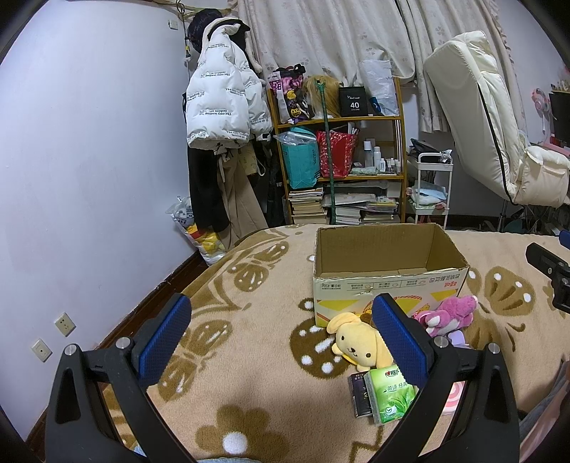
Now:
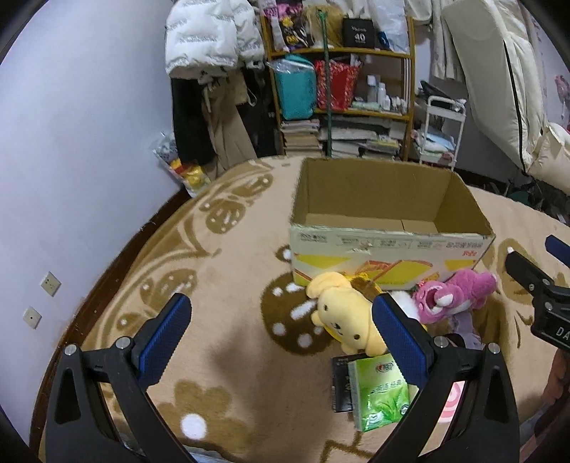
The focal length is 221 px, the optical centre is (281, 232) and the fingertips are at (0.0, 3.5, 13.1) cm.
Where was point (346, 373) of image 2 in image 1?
[363, 384]
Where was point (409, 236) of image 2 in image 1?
[399, 278]
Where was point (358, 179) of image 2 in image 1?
[361, 242]
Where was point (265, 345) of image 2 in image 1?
[296, 373]
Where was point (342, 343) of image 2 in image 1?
[357, 365]
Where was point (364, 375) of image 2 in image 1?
[376, 380]
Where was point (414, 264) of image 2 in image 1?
[406, 299]
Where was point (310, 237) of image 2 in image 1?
[329, 286]
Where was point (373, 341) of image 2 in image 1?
[381, 356]
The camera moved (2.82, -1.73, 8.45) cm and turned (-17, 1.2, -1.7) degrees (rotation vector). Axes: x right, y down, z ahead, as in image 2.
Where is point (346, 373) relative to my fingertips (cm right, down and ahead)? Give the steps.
Same point in image 1: (363, 384)
Lens distortion: too large to triangulate
Depth: about 18.1 cm
Right of the camera: about 6.5 cm
Down from the camera: about 14.2 cm
Offset = (right, down, depth) - fingertips = (6.5, 14.2, 18.1) - (0.0, 3.5, 13.1) = (6.5, 10.7, 5.0) cm
Would the fingertips close on that exact spot? no
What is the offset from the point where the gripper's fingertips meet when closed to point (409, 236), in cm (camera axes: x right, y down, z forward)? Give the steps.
Same point in image 1: (399, 278)
Lens distortion: too large to triangulate
Depth: about 18.3 cm
Right of the camera: about 12.1 cm
Down from the camera: about 0.4 cm
Offset = (right, down, depth) - fingertips = (12.1, 0.4, 18.3) - (0.0, 3.5, 13.1) = (12.1, -3.1, 5.2) cm
Would the fingertips close on that exact spot? no
